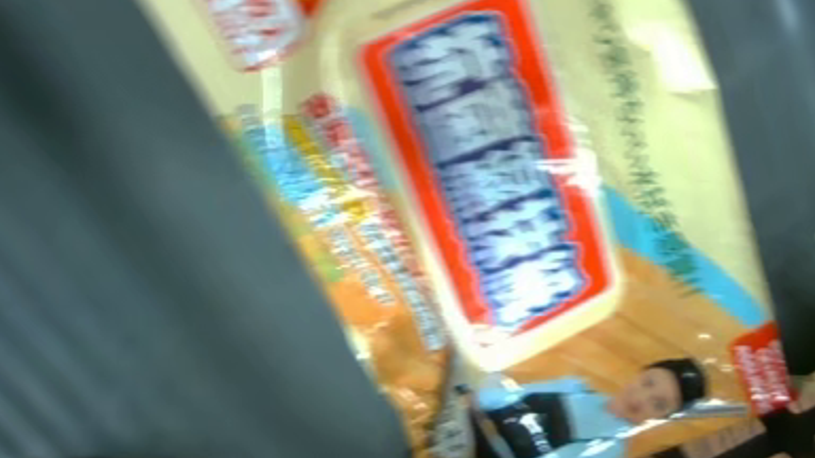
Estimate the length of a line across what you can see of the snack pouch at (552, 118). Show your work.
Real span ≈ 12.2 cm
Edges: (278, 212), (708, 65)
Span in the image = sqrt((708 - 278)^2 + (212 - 65)^2) = 454 px
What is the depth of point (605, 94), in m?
0.177
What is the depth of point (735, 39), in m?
0.203
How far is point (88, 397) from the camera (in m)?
0.223
